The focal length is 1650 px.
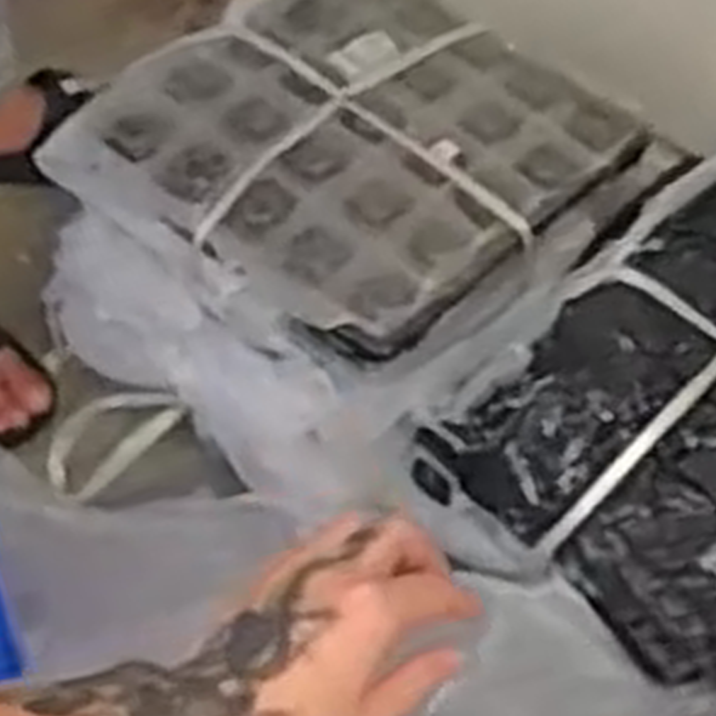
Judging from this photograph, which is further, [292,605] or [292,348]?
[292,348]

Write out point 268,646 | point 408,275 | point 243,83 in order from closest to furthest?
point 268,646 < point 408,275 < point 243,83

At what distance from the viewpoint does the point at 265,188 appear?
117.5 centimetres

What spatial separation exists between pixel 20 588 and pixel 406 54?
49.5 cm

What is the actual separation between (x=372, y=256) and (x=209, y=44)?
228 millimetres

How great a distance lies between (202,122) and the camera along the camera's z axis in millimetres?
1230

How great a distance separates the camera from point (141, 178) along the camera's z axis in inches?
46.19

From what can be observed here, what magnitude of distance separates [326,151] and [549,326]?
0.711 ft

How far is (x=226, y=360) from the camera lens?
46.96 inches

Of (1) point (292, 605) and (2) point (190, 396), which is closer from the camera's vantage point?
(1) point (292, 605)

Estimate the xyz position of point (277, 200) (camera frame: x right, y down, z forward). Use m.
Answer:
(-0.057, -0.112, 1.165)

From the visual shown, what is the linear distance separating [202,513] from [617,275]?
0.36 metres

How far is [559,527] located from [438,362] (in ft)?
0.45

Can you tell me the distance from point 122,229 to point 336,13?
10.88 inches

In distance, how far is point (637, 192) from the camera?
4.131 feet

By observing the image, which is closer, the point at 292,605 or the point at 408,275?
the point at 292,605

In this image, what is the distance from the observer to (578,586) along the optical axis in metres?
1.08

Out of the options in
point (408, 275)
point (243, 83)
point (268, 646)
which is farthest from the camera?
point (243, 83)

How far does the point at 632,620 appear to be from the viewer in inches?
41.64

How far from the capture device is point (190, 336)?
1.21 m

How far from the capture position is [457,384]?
1.12 metres

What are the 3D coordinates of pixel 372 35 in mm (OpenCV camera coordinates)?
(11, -253, 1288)

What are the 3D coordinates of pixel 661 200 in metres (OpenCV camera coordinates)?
(0.220, -0.114, 1.201)
